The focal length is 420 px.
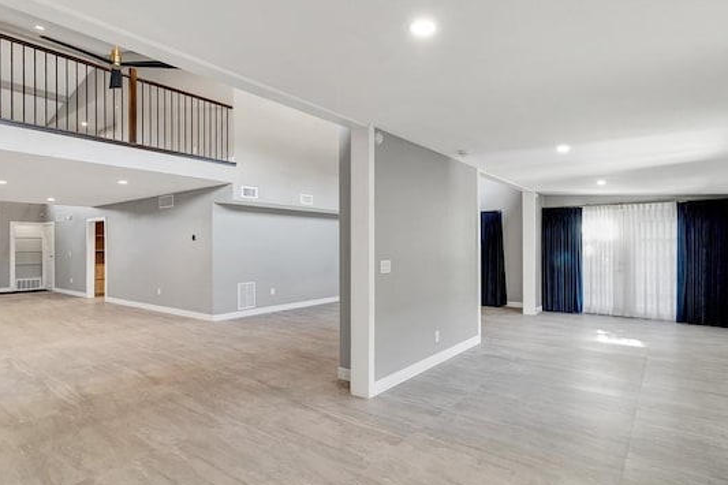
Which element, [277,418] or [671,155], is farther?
[671,155]

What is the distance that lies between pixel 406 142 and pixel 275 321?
175 inches

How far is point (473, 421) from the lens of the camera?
10.5 ft

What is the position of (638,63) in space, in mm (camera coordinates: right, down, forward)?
(1554, -1013, 2497)

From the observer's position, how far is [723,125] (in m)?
3.54

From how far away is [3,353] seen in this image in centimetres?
502

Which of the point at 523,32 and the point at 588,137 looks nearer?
the point at 523,32

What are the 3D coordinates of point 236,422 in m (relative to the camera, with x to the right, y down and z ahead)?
(-0.97, 1.37, 3.10)

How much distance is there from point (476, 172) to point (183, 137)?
18.1ft

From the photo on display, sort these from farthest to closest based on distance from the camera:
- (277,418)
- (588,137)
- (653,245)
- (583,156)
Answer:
(653,245)
(583,156)
(588,137)
(277,418)

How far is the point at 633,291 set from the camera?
813 cm

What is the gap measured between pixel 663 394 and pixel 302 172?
661 centimetres

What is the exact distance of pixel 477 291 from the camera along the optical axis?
5790mm

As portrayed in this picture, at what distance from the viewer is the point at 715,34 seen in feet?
7.07

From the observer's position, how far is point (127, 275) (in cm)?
919

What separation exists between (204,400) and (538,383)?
314 centimetres

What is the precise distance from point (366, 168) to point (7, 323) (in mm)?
7368

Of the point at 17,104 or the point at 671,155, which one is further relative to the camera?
the point at 17,104

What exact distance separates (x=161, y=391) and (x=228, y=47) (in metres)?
3.05

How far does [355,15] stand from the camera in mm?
1954

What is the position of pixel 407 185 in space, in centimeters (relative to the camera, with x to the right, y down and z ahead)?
(44, -58, 433)

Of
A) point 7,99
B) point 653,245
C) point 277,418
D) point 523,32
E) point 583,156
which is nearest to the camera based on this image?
point 523,32

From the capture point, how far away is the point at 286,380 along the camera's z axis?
413 centimetres
